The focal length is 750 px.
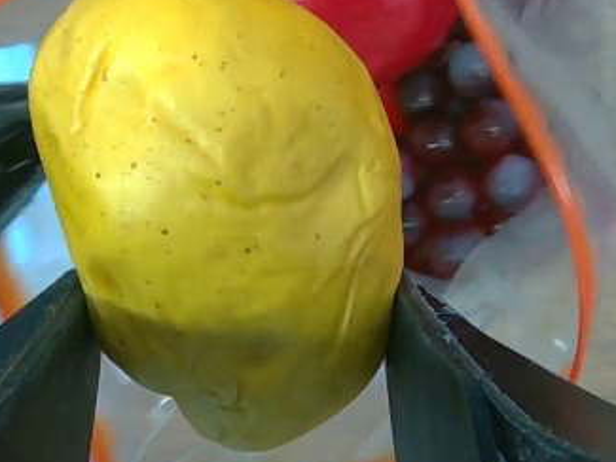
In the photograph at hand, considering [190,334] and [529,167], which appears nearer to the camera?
[190,334]

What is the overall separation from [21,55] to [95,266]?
320 millimetres

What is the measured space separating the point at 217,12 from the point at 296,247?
0.040m

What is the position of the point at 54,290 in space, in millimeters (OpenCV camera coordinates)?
(-44, 10, 126)

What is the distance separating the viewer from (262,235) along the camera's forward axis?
117 mm

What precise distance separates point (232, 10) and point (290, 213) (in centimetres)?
3.4

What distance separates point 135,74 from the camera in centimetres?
11.3

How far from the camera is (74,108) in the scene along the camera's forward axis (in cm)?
11.6

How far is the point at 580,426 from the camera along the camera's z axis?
7.6 cm

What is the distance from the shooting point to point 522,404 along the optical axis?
0.279ft

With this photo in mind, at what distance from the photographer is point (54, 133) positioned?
119 millimetres

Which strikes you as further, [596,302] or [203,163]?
[596,302]

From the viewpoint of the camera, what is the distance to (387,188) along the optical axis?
0.425ft

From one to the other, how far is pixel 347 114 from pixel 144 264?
4.1cm

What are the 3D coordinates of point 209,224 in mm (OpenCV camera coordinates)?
(-15, -1, 115)

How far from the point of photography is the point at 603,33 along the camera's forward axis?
33.1 cm

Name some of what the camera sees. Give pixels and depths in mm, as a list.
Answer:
- yellow lemon (220, 190): 113 mm
